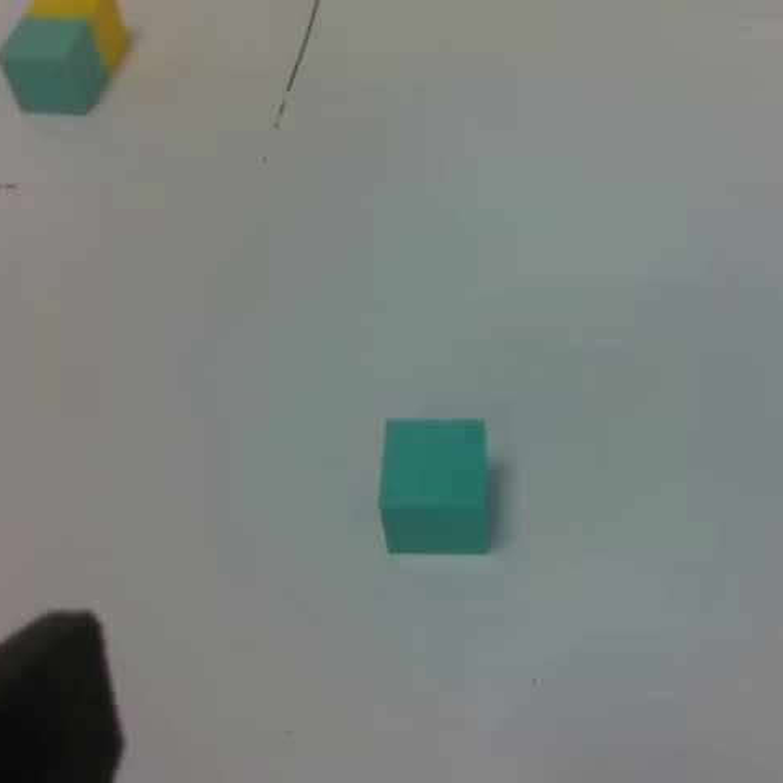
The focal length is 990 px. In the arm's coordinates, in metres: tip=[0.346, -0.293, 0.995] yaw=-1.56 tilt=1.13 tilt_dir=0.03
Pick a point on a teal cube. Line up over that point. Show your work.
Teal cube: pixel (434, 485)
Going straight down, the gripper lands: below the image
Gap right in the image ≈ -0.021 m
Gap up in the image ≈ 0.168 m
Image right, in the arm's axes = (cos(yaw), sin(yaw)) = (cos(-1.56), sin(-1.56)) = (0.011, -1.000)
Image up, in the arm's axes = (-sin(yaw), cos(yaw)) = (1.000, 0.011)
Move = gap right · image right + gap up · image up = -0.021 · (0.011, -1.000) + 0.168 · (1.000, 0.011) = (0.168, 0.023) m
Goal = tip + move = (0.346, -0.293) + (0.168, 0.023) = (0.514, -0.270) m
Length of the move = √(0.168² + 0.023²) = 0.170 m
Already lined up (within 0.02 m)? 0.170 ≥ 0.02, so no
